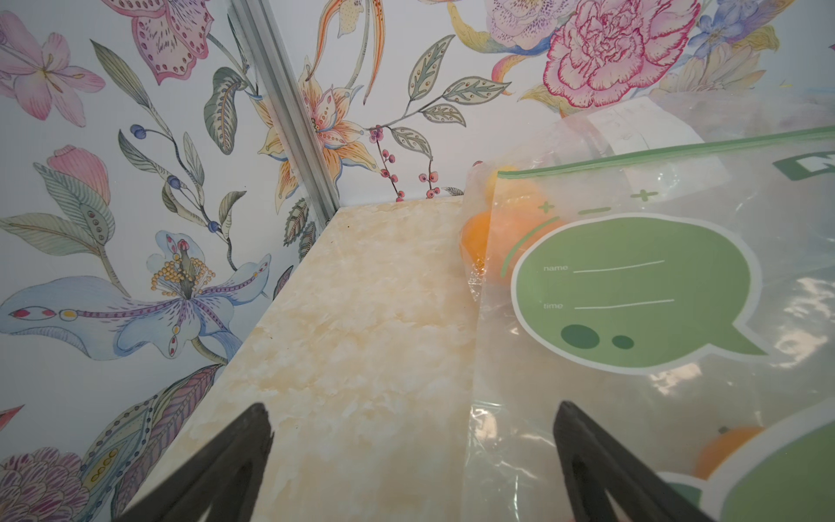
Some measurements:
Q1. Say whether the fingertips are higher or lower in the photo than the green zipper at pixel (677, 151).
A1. Lower.

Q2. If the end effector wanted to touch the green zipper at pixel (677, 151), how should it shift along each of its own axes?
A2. 18.2 centimetres right, then 5.6 centimetres up, then 14.7 centimetres forward.

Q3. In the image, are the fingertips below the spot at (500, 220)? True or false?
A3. True.

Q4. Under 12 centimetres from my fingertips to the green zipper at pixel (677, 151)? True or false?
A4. False.

